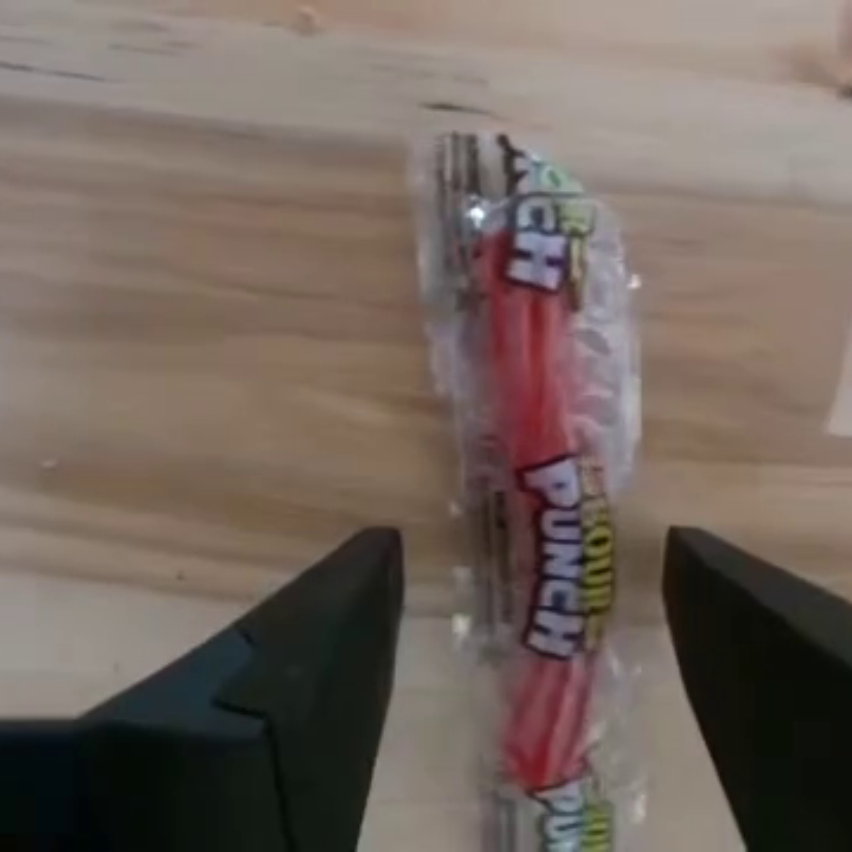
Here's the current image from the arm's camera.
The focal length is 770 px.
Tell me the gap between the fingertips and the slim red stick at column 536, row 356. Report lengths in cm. 3.2 cm
